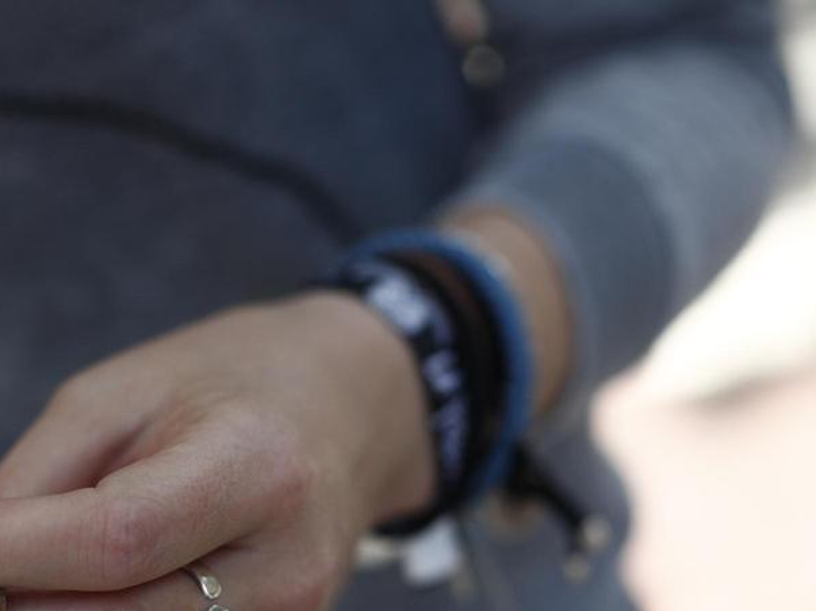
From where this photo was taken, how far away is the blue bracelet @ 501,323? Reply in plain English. Estimated at 22.0 inches.
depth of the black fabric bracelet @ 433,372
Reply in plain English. Roughly 21.5 inches from the viewpoint.
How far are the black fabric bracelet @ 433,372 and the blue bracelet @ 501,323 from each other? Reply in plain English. ~0.9 inches
